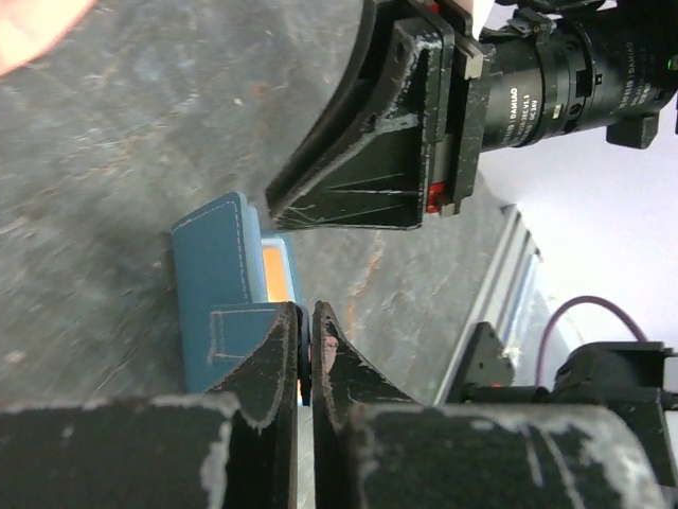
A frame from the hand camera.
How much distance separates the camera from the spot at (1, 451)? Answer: about 2.9 centimeters
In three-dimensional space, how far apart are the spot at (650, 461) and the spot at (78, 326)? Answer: about 31.6 centimeters
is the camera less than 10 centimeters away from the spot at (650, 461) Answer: nope
